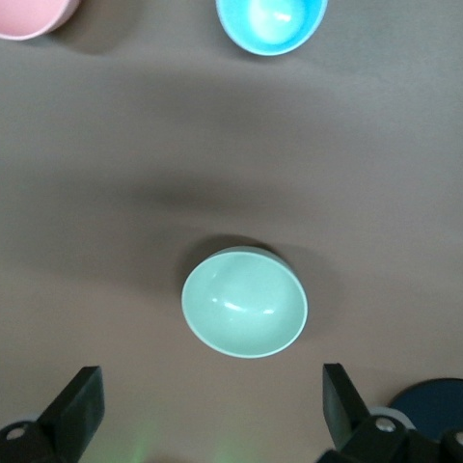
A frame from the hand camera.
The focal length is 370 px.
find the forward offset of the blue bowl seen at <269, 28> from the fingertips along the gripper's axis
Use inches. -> 7.8 in
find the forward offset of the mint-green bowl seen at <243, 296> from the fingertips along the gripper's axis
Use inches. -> 10.9 in
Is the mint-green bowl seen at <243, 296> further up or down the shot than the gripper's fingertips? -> up
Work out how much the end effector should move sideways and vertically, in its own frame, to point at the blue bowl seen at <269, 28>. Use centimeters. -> right 4.1 cm; up 22.4 cm
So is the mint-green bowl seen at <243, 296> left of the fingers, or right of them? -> right
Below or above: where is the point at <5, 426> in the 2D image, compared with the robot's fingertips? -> below
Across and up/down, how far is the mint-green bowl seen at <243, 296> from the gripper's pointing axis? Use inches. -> right 0.8 in; down 1.9 in
